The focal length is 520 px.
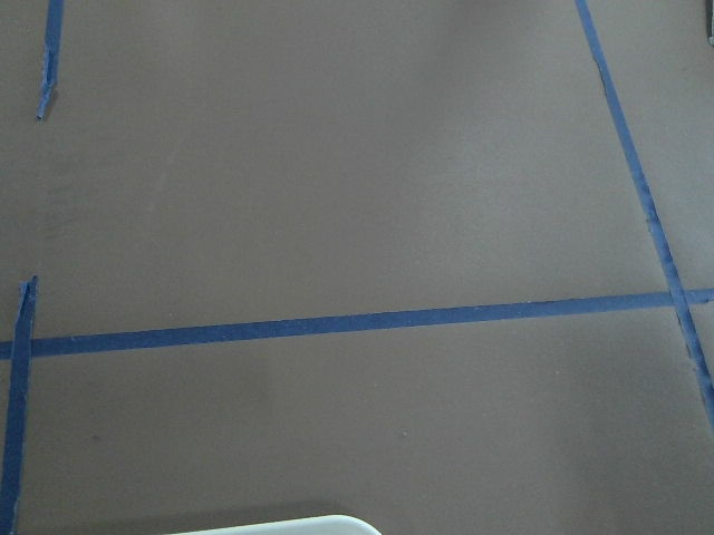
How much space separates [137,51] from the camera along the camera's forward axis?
1.151 ft

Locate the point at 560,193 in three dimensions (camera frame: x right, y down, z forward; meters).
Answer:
(0.140, -0.053, 0.358)

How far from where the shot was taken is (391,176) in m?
0.345

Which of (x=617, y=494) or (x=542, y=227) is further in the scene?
(x=542, y=227)

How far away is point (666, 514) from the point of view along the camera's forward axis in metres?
0.296

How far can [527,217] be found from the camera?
0.349 metres

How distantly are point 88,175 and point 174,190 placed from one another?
5.2cm

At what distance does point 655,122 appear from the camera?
391mm

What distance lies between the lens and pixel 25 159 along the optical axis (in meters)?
0.315

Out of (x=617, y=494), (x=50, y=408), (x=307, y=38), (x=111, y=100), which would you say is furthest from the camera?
(x=307, y=38)

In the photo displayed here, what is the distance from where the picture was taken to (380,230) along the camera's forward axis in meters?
0.332

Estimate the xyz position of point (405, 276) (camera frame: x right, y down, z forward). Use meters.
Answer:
(0.030, 0.004, 0.323)

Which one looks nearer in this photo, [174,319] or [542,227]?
[174,319]

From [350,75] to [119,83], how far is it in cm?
15.5

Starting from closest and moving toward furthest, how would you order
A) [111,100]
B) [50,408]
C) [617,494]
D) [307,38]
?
[50,408]
[617,494]
[111,100]
[307,38]

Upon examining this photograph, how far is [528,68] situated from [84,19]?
0.319 meters

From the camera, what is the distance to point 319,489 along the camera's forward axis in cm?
27.7

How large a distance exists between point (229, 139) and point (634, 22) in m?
0.342

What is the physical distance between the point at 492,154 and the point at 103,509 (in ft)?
1.040

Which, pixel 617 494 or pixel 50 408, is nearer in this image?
pixel 50 408

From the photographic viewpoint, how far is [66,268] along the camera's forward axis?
0.298 meters

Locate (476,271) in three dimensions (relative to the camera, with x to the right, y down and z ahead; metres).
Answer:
(0.076, 0.001, 0.331)

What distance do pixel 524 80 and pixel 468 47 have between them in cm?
4.9
